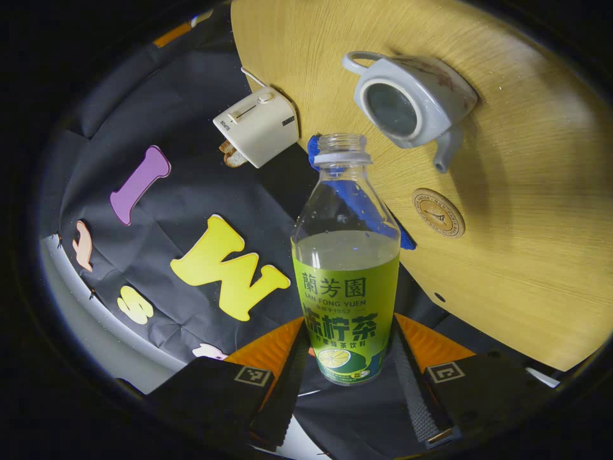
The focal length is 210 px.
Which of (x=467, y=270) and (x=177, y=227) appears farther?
(x=177, y=227)

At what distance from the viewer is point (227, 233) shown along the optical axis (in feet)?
1.863

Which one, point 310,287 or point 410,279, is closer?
point 310,287

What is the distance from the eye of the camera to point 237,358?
0.288ft

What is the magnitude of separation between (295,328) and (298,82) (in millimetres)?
433

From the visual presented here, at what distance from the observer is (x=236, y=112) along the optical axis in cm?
31.0

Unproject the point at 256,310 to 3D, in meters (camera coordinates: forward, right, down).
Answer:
(0.645, -0.185, 0.312)

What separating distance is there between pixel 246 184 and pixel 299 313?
0.500 metres

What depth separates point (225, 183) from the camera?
0.536 m

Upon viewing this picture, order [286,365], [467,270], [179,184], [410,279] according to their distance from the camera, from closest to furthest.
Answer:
[286,365]
[467,270]
[179,184]
[410,279]

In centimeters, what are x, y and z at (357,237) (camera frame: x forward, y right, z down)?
(8.9, 2.3, 0.4)

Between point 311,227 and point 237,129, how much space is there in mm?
335

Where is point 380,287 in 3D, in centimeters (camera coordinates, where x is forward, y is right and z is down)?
(9.1, 3.5, 3.2)

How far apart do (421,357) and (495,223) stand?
22.1 cm

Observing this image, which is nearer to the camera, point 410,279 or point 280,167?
point 280,167

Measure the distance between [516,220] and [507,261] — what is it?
0.107m

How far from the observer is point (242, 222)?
1.850ft

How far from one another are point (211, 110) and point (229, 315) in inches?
30.97

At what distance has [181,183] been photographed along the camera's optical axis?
20.67 inches

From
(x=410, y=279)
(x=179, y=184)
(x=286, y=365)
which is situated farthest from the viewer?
(x=410, y=279)

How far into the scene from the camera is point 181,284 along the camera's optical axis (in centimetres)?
60.2

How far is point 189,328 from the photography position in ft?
2.150

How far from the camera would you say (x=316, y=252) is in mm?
92
